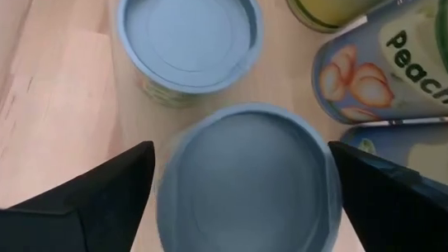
### Tell me how far the end effector's fingertips are from the short blue-grey-topped can at (245, 178). Give it in cm. Number only.
1.3

### Side of the can labelled Peaches at (403, 70) with respect to the end effector: left or right?
right

### how far forward along the gripper's pointing direction is the can labelled Peaches at (403, 70) relative to the finger tips
Give it in cm. Number only.
3.0

